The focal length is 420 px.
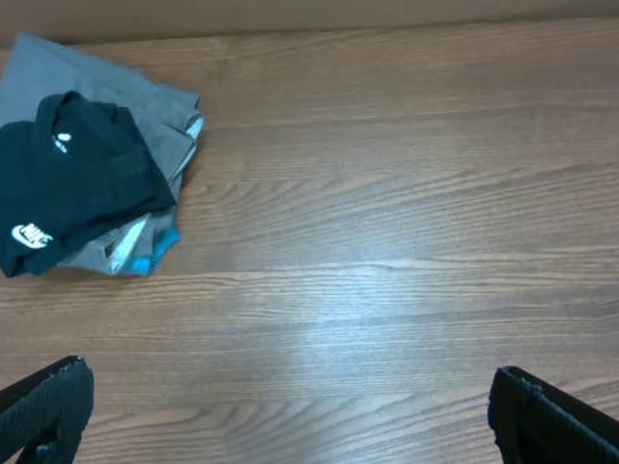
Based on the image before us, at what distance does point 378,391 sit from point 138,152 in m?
0.382

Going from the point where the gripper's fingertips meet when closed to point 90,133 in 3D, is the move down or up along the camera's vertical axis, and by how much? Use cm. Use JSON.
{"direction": "up", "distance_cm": 13.9}

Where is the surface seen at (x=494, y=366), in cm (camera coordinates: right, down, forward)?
(22.5, 16.4, 51.5)

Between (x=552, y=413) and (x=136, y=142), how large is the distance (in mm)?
455

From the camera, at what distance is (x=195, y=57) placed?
63.5 centimetres

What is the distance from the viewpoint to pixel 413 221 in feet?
1.862

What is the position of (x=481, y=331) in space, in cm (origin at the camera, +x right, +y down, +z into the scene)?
(21.4, 12.4, 52.7)

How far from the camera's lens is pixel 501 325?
20.88 inches

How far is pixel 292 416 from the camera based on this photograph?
488 mm

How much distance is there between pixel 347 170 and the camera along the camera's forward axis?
0.587 m

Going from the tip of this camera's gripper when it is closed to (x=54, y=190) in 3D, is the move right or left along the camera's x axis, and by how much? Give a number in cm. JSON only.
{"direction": "left", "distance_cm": 24.9}

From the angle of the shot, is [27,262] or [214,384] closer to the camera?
[27,262]

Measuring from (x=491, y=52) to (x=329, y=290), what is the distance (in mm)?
455

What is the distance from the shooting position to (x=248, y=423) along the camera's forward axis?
1.588 ft

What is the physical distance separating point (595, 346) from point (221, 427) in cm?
46.7

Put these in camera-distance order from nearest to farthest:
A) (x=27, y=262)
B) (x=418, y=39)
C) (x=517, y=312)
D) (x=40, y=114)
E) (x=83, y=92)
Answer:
(x=27, y=262) < (x=40, y=114) < (x=83, y=92) < (x=517, y=312) < (x=418, y=39)

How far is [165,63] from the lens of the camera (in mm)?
629

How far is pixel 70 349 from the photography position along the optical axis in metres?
0.499

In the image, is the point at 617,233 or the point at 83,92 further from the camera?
the point at 617,233

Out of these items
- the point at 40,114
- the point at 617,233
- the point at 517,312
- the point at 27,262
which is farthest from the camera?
the point at 617,233

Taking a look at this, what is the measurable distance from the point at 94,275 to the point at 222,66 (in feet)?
1.165

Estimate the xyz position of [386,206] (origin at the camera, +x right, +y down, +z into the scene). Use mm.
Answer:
(103, -34, 573)

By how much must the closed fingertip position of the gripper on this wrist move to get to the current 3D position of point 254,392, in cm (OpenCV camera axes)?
(-6.1, 15.7, 40.0)

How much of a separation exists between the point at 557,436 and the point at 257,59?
2.130 ft

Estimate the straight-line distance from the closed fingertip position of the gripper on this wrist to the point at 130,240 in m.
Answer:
0.410

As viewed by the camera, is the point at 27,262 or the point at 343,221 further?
the point at 343,221

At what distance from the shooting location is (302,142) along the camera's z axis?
0.597 meters
